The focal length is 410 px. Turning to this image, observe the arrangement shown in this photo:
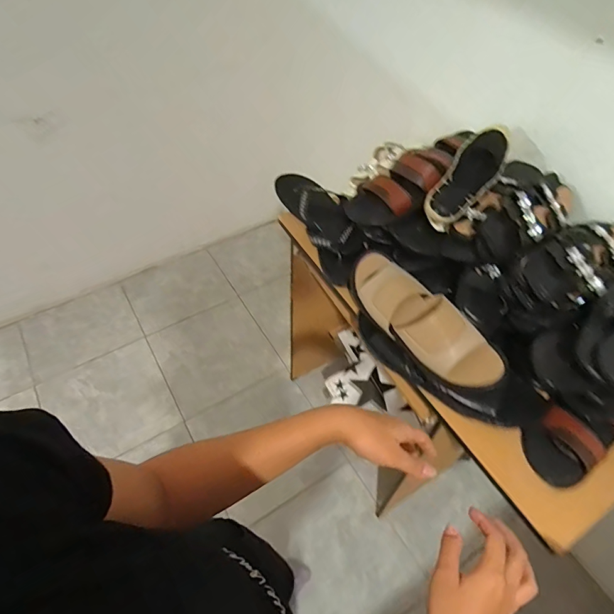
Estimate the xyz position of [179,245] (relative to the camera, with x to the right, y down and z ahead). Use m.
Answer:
(-0.580, -0.279, 1.892)

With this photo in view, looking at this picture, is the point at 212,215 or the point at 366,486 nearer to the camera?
the point at 366,486

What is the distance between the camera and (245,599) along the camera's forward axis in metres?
0.408

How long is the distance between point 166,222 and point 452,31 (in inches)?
55.33

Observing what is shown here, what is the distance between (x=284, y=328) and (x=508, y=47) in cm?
137.9

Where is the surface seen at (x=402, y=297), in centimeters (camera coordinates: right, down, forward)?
(16.2, -1.6, 70.0)

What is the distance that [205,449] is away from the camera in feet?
1.303

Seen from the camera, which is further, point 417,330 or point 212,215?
point 212,215

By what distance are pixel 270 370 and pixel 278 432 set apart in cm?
117.0

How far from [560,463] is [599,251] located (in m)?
0.343

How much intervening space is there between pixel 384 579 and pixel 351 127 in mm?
1769

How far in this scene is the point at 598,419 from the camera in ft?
2.061

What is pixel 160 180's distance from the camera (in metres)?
1.602

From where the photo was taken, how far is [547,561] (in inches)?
47.66

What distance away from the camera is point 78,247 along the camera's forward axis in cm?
164.9

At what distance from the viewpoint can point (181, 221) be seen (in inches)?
72.15

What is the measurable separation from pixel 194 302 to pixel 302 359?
579 mm

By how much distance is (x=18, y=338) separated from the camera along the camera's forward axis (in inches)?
69.81

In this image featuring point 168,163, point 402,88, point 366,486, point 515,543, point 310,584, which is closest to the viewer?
point 515,543

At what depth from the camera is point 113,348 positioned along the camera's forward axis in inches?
64.35

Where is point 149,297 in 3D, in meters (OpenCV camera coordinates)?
(-0.697, -0.040, 1.838)

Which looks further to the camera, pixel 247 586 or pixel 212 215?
pixel 212 215

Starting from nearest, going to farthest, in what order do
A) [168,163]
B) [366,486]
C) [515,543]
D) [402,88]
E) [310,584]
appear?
[515,543] → [310,584] → [366,486] → [168,163] → [402,88]
